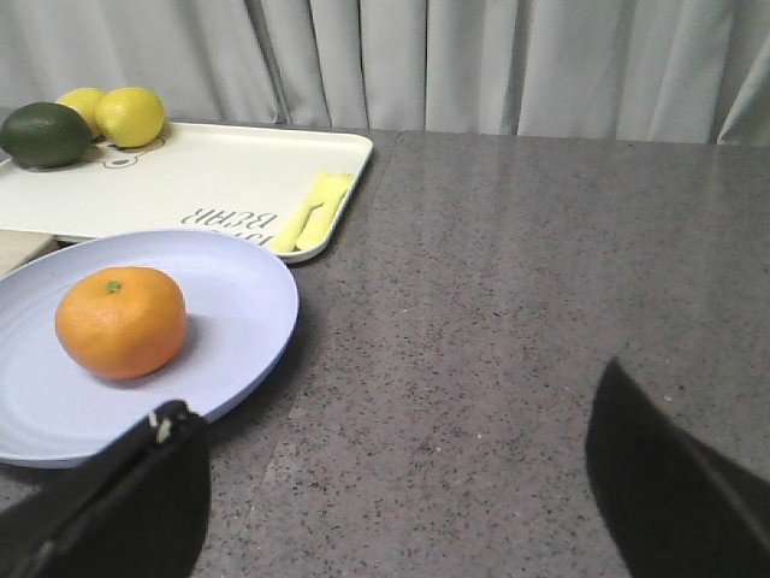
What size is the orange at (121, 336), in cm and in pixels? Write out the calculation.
Real span ≈ 6.9 cm
Opposite edges: (121, 266), (121, 378)
Span in the image = 378 − 266 = 112 px
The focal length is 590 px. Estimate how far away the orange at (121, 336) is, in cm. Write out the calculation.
Depth = focal length × real span / span in the image = 590 × 6.9 / 112 = 36.3 cm
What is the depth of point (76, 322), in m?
0.35
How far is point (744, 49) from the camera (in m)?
0.64
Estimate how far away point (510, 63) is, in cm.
66.8
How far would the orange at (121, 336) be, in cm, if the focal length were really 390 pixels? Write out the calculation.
Depth = focal length × real span / span in the image = 390 × 6.9 / 112 = 24.0 cm
